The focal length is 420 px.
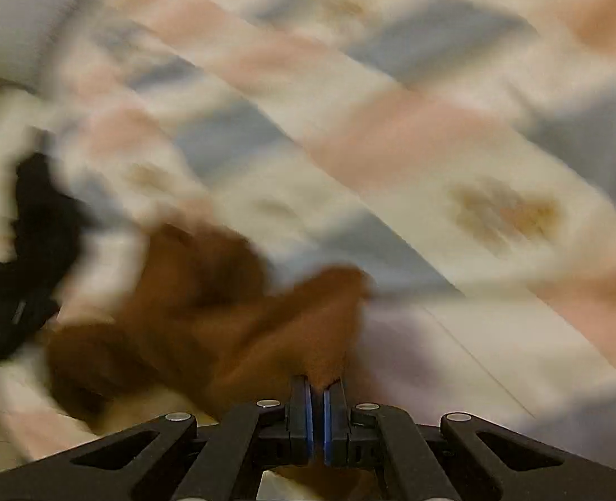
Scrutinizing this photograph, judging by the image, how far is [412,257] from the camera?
0.333 m

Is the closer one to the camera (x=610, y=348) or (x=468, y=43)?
(x=610, y=348)

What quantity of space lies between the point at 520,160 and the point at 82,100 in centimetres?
90.3

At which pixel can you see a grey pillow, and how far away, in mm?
(18, 30), 884 mm

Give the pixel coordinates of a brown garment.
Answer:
(209, 316)

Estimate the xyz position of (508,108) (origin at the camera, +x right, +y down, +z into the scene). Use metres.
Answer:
(0.165, -0.122, 0.307)

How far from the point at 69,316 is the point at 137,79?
451mm

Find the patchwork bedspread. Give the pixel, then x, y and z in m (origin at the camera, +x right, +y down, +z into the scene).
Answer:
(433,136), at (0.109, -0.102, 0.349)

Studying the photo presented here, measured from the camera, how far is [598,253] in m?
0.248

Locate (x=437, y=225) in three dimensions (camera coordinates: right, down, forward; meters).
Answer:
(0.104, -0.021, 0.326)

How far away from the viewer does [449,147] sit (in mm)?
335

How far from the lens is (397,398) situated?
29.1cm

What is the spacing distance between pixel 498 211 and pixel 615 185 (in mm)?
99

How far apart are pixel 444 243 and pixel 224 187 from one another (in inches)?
11.44

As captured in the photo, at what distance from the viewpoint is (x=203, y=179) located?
530 millimetres

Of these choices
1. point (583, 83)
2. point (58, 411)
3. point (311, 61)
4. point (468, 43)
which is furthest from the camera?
point (58, 411)

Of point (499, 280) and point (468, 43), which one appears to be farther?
point (468, 43)

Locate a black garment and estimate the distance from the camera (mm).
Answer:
(41,226), 660 mm

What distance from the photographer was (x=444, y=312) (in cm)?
30.3

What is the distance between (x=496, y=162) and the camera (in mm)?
303

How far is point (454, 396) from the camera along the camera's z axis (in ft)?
0.888
